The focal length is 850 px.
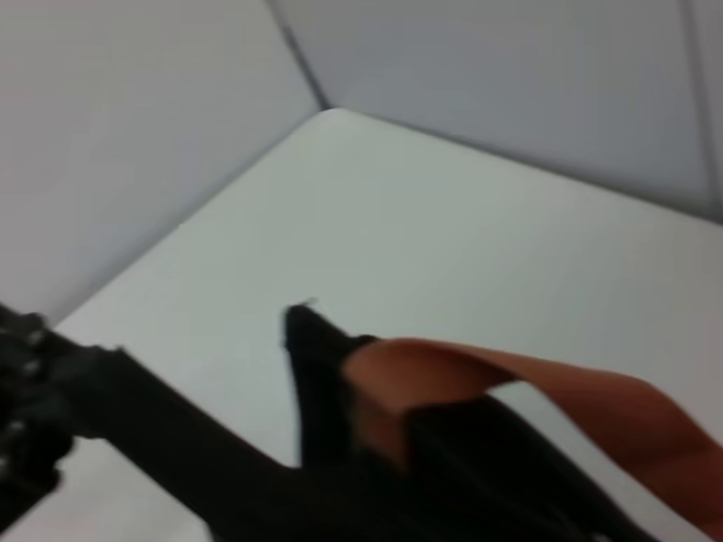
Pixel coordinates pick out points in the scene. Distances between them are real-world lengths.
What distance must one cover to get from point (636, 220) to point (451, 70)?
0.17 metres

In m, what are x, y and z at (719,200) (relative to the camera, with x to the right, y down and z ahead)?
(0.199, -0.039, 0.474)

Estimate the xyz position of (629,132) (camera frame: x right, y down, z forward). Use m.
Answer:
(0.154, -0.080, 0.491)

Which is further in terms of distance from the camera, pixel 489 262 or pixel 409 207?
pixel 409 207

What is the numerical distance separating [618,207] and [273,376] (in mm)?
238

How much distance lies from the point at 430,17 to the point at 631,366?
0.896 feet

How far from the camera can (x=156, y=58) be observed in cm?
69.9

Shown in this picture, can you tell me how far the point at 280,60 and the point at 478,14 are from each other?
0.908 ft

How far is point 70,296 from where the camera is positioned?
72.6cm

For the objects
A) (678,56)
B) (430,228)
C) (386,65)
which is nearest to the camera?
(678,56)

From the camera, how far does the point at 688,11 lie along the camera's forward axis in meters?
0.40

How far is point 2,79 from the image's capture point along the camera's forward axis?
2.096 ft

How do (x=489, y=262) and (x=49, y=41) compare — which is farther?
(x=49, y=41)

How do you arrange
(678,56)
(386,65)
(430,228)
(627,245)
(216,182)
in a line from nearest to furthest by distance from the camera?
(678,56), (627,245), (430,228), (386,65), (216,182)

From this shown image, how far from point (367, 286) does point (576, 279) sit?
142 millimetres

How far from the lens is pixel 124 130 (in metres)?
0.70

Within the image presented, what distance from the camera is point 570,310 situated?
1.563 feet

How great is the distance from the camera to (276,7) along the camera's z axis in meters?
0.74

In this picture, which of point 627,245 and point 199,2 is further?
point 199,2

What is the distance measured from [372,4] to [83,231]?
0.30m

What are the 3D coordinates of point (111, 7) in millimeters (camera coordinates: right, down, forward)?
(-192, -203, 666)

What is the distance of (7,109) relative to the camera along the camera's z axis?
64.9cm

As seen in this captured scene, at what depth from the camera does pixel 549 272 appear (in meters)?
0.51
